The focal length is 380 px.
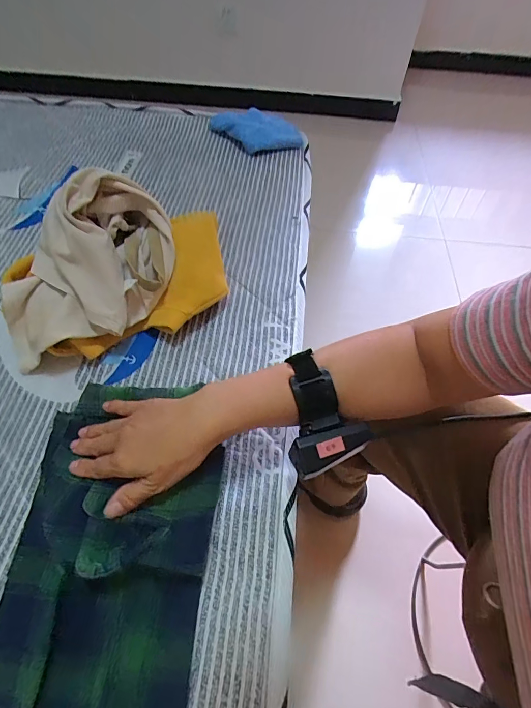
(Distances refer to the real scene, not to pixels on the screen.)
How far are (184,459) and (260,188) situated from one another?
1.610 ft

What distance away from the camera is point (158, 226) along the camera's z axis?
1.438 feet

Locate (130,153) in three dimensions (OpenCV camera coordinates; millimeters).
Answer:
(-239, -357, 681)

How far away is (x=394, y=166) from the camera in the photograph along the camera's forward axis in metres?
1.989

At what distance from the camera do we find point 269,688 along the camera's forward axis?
28.9 centimetres

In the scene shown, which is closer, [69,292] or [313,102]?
[69,292]

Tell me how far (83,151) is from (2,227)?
21.8 centimetres

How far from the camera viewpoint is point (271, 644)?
0.305 metres

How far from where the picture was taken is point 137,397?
1.258 ft

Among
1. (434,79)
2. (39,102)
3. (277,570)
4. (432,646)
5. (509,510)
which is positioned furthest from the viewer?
(434,79)

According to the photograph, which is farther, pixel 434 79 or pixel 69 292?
pixel 434 79

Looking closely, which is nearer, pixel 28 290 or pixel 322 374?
pixel 322 374

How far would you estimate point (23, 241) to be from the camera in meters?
0.547

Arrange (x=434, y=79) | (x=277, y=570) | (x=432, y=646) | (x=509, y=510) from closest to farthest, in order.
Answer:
(x=509, y=510) < (x=277, y=570) < (x=432, y=646) < (x=434, y=79)

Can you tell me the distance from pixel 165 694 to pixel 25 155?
2.570 feet

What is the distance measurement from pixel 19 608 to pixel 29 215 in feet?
1.727

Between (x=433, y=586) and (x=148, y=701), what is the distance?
1.934ft

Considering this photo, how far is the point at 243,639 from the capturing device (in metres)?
0.304

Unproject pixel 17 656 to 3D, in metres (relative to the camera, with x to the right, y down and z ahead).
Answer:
(-0.182, 0.223, 0.281)

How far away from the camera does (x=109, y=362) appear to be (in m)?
0.437

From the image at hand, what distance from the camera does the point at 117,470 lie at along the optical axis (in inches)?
12.54

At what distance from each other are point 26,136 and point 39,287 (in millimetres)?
452

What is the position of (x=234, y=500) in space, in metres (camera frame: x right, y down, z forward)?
(-0.029, 0.138, 0.360)
